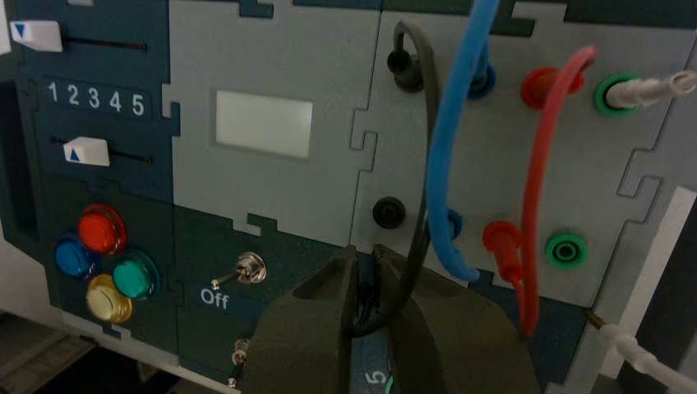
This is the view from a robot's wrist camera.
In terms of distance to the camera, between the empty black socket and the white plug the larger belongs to the empty black socket.
